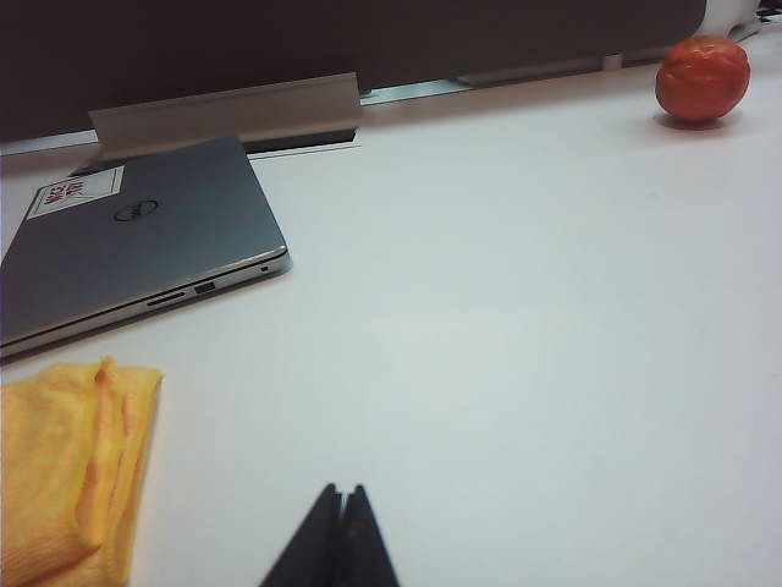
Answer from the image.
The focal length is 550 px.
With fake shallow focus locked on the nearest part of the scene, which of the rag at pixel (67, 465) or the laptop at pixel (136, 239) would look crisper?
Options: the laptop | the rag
the rag
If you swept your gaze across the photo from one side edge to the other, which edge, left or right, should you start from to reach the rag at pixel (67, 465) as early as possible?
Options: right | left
left
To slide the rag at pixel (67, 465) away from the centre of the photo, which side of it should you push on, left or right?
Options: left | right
right
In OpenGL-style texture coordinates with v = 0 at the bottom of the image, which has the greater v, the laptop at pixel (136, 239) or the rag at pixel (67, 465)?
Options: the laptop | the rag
the laptop
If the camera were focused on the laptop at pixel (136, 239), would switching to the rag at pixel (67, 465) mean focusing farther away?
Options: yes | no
no
